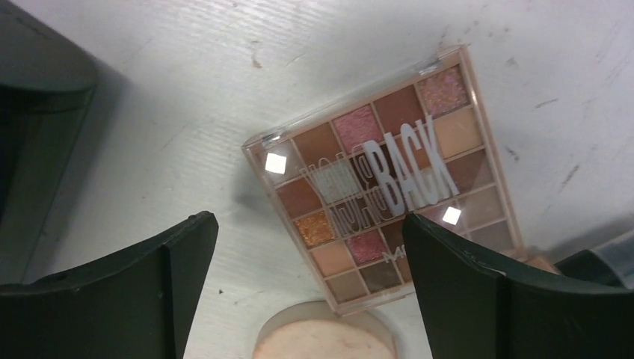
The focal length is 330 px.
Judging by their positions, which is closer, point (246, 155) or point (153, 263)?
point (153, 263)

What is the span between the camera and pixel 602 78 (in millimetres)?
132

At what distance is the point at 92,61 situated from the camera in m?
0.14

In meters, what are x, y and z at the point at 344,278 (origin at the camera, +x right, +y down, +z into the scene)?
(0.016, 0.055, 0.178)

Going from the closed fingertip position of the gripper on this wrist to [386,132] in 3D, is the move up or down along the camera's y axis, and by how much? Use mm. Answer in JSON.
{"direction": "up", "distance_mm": 39}

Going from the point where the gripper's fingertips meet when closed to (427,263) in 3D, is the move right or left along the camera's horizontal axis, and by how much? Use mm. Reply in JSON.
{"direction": "right", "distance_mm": 45}

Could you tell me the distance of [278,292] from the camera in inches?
7.31

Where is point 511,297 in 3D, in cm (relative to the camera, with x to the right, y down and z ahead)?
(4.2, 2.5, 6.9)

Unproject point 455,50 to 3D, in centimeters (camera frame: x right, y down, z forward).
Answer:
(5.8, -5.3, 13.2)

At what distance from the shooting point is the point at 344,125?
14.7 cm

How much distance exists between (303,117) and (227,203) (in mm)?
60

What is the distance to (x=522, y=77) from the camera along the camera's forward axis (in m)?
0.13

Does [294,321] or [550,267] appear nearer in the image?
[550,267]

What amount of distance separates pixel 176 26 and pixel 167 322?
117 millimetres

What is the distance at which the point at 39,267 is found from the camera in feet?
0.64

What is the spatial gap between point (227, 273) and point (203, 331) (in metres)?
0.05

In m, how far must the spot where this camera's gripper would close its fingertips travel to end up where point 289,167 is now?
0.03

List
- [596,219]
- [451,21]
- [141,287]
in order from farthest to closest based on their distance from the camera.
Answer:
[596,219], [451,21], [141,287]

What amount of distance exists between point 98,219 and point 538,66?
0.745 ft

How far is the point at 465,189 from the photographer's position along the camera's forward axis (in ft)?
0.51

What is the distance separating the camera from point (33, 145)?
11.9 cm

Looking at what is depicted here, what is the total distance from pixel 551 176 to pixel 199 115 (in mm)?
166

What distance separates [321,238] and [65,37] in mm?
150

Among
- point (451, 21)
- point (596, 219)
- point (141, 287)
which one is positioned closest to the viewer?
point (141, 287)

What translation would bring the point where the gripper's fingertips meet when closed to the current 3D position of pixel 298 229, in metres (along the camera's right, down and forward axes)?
(-0.005, 0.008, 0.020)

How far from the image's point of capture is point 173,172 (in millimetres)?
163

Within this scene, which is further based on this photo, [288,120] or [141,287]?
[288,120]
